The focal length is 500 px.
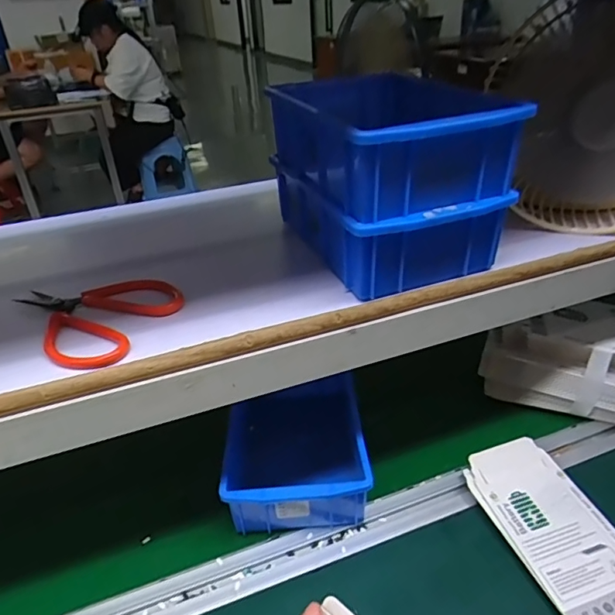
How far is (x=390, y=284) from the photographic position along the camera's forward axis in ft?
1.212

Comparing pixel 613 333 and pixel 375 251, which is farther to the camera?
pixel 613 333

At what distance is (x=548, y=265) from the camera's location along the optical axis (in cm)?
41.7

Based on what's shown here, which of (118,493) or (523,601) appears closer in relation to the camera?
(523,601)

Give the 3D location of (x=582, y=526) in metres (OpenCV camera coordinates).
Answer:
(0.241, 0.192, 0.442)

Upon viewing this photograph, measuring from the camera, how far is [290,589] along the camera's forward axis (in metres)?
0.414

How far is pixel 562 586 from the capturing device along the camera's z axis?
40.2cm

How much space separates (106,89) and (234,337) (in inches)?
98.78

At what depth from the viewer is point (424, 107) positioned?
1.482 feet

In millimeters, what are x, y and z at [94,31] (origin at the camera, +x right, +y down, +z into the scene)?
(-1008, -1304, 2384)

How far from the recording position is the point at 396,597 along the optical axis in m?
0.402

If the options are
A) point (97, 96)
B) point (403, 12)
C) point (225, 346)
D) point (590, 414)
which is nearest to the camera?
point (225, 346)

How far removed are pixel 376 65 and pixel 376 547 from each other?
3.206ft

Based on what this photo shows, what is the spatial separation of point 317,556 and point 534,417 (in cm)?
30.4

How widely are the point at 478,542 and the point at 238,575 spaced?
0.214 m

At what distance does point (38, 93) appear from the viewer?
7.583 feet

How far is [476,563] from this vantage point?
0.432 m

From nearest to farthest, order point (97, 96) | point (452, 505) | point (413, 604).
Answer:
point (413, 604)
point (452, 505)
point (97, 96)

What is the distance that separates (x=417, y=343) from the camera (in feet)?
1.991

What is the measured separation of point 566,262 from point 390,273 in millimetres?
168

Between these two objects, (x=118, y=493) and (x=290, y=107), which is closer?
(x=290, y=107)

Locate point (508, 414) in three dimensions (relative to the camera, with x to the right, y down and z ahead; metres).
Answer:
(0.238, 0.127, 0.598)

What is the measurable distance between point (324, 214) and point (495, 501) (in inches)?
12.12
